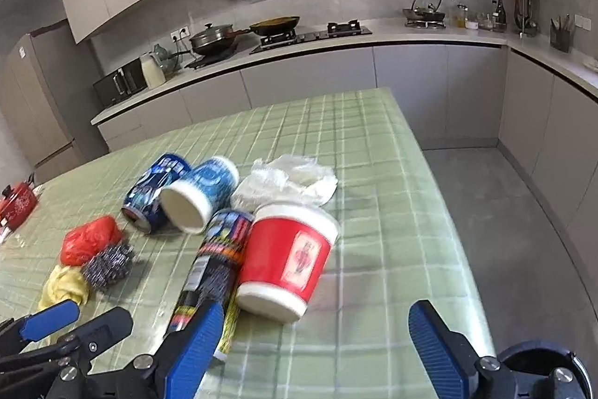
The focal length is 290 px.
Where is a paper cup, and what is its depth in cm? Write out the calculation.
Position in the image: (292, 239)
Endpoints: (266, 316), (303, 204)
Span in the image = √((303 − 266)² + (316 − 204)²) = 118 px
Physical span ≈ 9.1 cm
Distance = focal length × physical span / span in the image = 290 × 9.1 / 118 = 22.4 cm
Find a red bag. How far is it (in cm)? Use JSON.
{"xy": [85, 241], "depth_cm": 29.7}
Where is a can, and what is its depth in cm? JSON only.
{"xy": [142, 209], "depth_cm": 30.7}
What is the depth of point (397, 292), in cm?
22.1
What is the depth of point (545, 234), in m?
1.134
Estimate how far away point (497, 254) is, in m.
1.145
